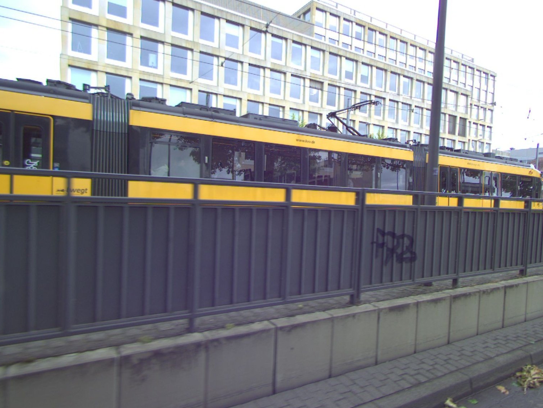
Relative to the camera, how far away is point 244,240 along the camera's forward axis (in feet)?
7.98

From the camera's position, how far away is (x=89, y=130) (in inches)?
357

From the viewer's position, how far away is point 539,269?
4.63 meters

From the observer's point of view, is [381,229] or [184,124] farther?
[184,124]

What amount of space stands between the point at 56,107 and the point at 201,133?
354cm

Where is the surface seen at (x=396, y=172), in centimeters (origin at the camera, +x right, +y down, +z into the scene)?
(629, -154, 1762)

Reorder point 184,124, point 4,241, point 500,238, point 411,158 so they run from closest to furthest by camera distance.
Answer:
point 4,241 < point 500,238 < point 184,124 < point 411,158

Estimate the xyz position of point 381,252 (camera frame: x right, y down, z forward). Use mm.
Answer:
(1002, 425, 3181)

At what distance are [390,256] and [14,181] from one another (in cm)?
859

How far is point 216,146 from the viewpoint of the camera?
12.2 m

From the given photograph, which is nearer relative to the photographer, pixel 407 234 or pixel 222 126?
pixel 407 234

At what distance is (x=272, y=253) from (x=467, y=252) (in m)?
2.50

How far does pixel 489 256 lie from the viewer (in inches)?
158

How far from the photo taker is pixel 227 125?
1075 cm

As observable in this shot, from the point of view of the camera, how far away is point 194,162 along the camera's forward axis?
38.9ft

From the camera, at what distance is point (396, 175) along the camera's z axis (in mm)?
17659

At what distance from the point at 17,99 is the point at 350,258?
8737 mm

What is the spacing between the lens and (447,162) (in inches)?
636

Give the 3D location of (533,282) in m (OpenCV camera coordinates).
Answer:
(3.25, 0.93, 4.29)

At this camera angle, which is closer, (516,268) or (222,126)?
(516,268)

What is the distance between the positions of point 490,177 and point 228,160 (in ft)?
46.8

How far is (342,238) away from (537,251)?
3.46 metres

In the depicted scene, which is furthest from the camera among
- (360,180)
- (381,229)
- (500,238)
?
(360,180)
